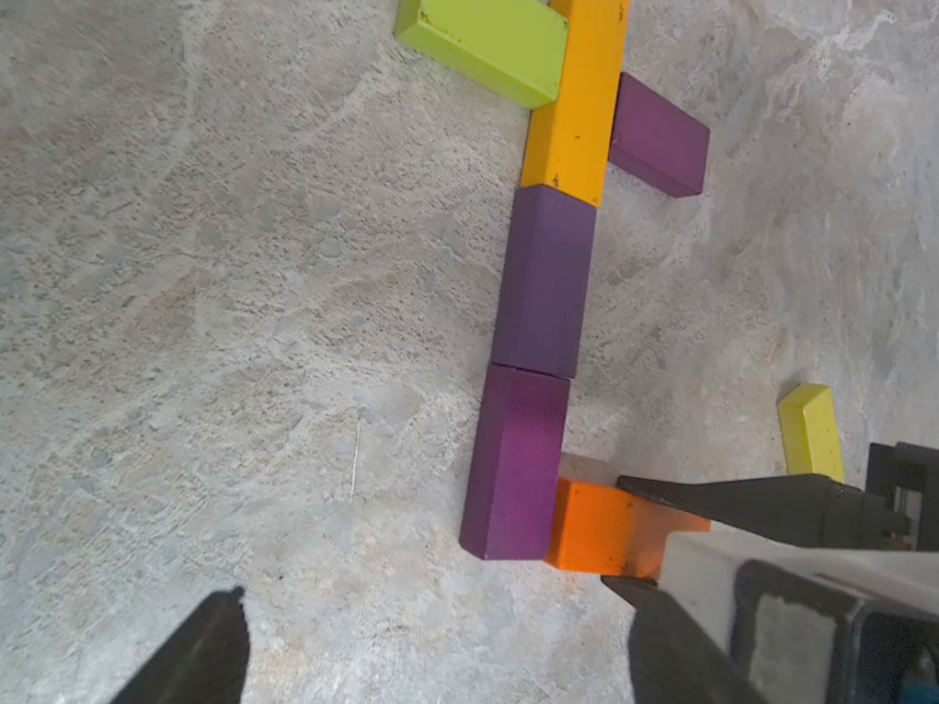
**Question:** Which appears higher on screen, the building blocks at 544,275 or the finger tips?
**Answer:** The building blocks at 544,275

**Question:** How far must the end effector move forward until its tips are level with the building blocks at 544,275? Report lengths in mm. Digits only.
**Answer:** 127

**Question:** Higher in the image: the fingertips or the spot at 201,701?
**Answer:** The fingertips

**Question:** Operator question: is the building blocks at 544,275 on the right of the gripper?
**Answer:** Yes

